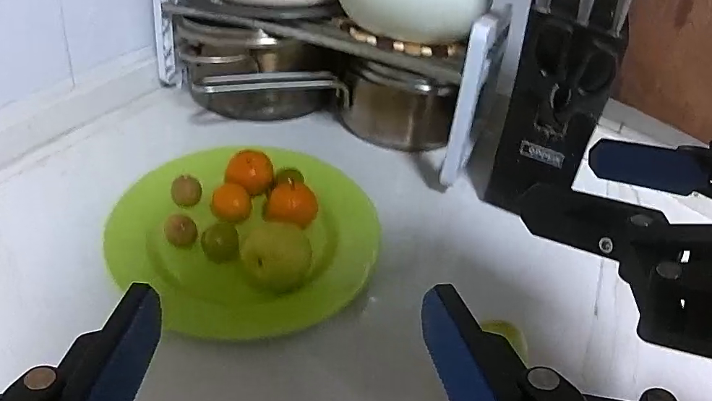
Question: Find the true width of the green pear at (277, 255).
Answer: 2.0 in

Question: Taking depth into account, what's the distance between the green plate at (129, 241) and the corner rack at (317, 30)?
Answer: 10.3 in

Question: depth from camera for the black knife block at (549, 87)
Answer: 12.6 in

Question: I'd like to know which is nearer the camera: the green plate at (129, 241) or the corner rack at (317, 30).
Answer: the green plate

